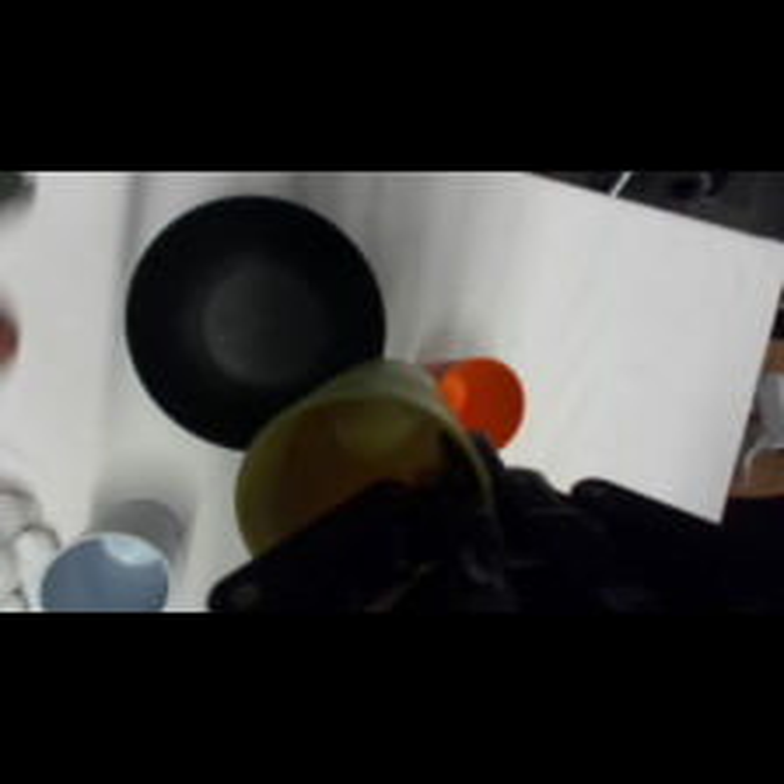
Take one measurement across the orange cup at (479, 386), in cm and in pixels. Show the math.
True span ≈ 7.7 cm
Endpoints: (461, 361), (512, 432)
Span in the image = √((512 − 461)² + (432 − 361)²) = 87 px
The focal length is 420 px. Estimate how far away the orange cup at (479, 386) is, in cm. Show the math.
Distance from the camera = focal length × true span / span in the image = 420 × 7.7 / 87 = 37.2 cm
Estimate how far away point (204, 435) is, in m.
0.295
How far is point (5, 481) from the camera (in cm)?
32.2
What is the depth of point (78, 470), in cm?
33.5
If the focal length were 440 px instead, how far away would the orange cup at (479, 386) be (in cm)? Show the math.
Distance from the camera = focal length × true span / span in the image = 440 × 7.7 / 87 = 38.9 cm
